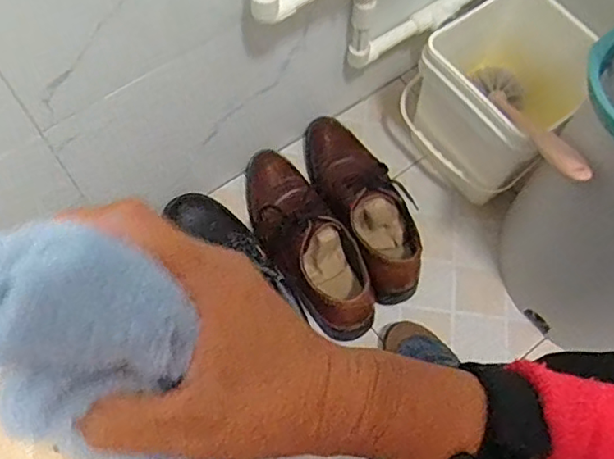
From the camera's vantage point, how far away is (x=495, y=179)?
0.760 meters

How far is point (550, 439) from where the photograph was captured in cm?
22.5

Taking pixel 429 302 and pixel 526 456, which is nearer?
pixel 526 456

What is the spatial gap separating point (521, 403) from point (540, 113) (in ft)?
2.211

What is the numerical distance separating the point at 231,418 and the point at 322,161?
26.00 inches

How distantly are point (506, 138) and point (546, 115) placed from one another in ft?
0.554

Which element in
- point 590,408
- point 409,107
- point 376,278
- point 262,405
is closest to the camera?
point 262,405

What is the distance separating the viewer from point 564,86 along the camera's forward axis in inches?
30.83

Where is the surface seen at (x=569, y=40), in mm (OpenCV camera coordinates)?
(335, -242, 758)

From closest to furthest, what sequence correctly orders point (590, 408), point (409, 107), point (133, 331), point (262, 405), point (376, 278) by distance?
point (133, 331), point (262, 405), point (590, 408), point (376, 278), point (409, 107)

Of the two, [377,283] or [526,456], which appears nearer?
[526,456]

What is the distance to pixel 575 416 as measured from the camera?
0.232 m

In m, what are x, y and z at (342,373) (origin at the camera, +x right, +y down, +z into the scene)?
(0.014, 0.055, 0.228)

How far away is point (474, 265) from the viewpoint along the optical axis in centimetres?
81.8

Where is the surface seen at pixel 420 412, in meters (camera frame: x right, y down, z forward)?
(0.043, 0.070, 0.227)

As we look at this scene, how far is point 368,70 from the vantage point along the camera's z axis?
0.836m

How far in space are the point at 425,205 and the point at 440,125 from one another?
0.408 feet

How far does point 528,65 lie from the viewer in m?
0.818

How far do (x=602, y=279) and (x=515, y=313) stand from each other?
150mm

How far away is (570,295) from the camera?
0.707 m

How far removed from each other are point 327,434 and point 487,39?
0.766 metres

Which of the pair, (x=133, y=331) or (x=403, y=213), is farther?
(x=403, y=213)

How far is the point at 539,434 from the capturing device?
22.7 cm
